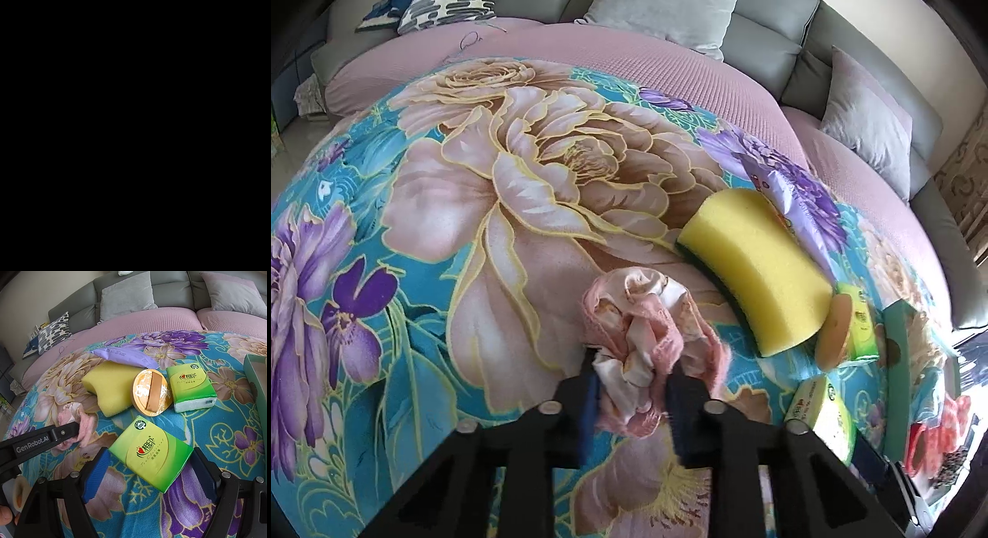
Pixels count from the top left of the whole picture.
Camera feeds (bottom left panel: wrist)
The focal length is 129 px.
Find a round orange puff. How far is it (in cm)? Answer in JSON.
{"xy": [152, 393], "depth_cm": 13.0}
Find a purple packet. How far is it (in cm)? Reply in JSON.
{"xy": [123, 357], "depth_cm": 15.6}
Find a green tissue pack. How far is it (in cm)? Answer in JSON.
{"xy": [151, 458], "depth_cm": 9.8}
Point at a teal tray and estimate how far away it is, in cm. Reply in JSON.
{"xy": [257, 400], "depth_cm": 11.4}
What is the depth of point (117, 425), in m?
0.152
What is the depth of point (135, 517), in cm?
9.0
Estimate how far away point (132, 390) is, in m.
0.124
